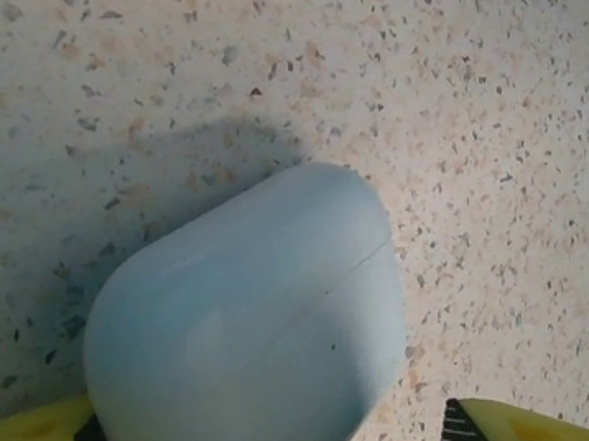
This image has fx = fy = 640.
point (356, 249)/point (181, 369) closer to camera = point (181, 369)
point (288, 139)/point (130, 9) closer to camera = point (130, 9)
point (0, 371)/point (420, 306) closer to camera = point (0, 371)
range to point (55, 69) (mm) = 89
